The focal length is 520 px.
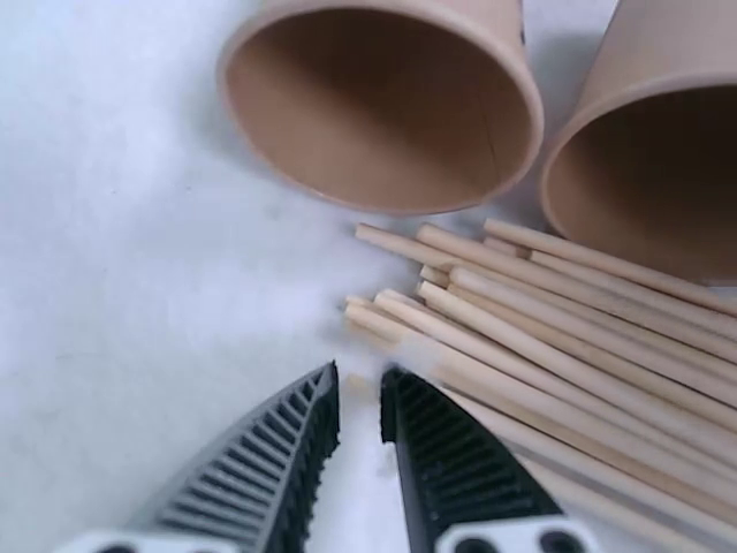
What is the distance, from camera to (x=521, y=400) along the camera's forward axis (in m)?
0.136

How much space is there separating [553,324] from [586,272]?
0.018m

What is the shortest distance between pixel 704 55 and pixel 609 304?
6.8cm

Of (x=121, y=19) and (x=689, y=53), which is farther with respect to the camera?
(x=121, y=19)

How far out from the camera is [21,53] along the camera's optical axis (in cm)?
16.8

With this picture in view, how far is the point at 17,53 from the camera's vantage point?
168mm

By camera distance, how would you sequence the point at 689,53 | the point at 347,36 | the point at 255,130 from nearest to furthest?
the point at 689,53, the point at 255,130, the point at 347,36

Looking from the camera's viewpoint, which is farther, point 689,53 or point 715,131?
point 715,131

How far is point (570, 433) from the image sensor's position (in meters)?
0.136

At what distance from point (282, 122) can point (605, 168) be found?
0.098 metres

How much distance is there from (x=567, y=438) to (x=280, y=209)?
0.102 meters

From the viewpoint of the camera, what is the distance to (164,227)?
6.09 inches

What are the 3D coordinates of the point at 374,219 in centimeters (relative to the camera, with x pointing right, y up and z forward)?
(0.2, 1.7, 15.8)

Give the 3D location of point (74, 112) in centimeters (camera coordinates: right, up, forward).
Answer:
(-9.2, 5.1, 16.3)

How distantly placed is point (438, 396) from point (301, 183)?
0.070 meters

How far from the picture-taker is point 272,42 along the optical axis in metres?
0.126

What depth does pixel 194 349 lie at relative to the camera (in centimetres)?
14.6

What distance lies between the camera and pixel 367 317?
0.140 m

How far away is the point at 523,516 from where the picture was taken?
0.270ft

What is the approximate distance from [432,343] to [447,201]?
41mm

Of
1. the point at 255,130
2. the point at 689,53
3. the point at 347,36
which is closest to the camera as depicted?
the point at 689,53

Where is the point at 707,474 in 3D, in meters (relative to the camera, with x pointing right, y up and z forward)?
(0.086, -0.050, 0.131)
